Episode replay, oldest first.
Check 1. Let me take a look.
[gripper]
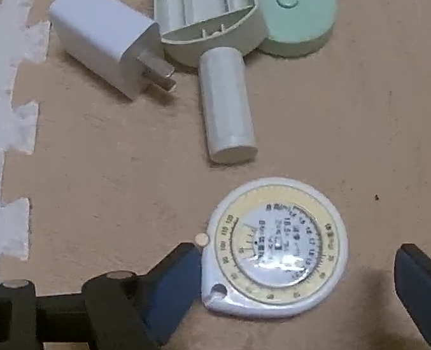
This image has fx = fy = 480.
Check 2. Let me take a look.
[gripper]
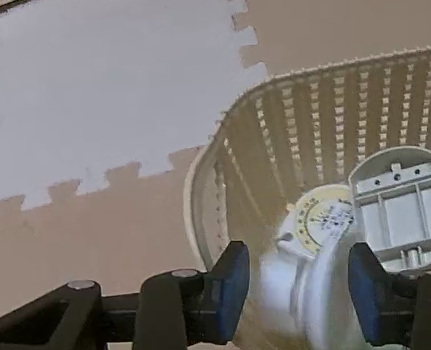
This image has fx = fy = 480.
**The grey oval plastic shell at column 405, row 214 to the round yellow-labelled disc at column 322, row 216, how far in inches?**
about 1.8 inches

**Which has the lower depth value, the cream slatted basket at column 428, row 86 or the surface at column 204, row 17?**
the cream slatted basket at column 428, row 86

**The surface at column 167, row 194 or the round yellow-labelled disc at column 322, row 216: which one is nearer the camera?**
the round yellow-labelled disc at column 322, row 216

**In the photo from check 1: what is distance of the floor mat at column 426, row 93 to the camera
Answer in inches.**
about 8.3 inches

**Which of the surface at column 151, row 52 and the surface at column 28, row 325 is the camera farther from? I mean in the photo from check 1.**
the surface at column 151, row 52

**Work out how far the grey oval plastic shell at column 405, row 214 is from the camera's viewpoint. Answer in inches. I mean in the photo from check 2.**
about 8.8 inches

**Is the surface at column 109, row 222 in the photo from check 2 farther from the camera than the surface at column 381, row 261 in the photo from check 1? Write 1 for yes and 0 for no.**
1

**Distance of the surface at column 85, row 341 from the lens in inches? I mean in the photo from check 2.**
about 3.4 inches

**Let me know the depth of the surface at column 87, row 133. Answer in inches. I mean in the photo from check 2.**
about 14.1 inches

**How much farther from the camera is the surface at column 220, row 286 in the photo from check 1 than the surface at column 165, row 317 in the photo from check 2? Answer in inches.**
3.2 inches

